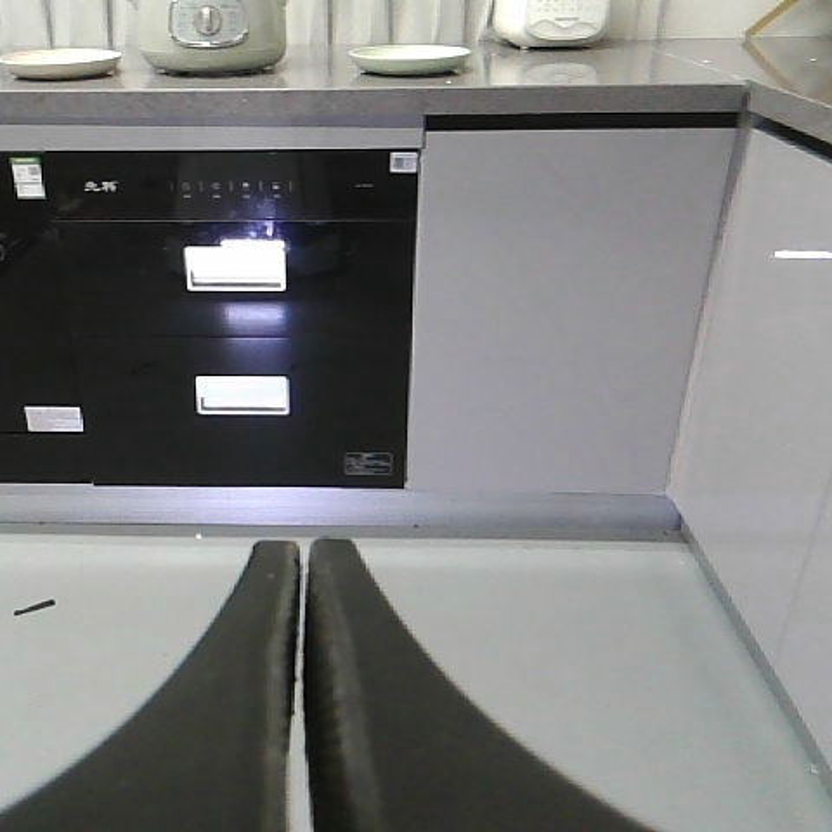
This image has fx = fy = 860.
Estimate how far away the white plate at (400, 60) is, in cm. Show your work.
Real span ≈ 17.7 cm
Edge pixels: (352, 60), (465, 60)
Span in the image = 465 − 352 = 113 px
Depth = focal length × real span / span in the image = 860 × 17.7 / 113 = 134.7 cm
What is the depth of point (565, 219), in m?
1.339
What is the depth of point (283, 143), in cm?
130.6
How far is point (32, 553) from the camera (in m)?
1.606
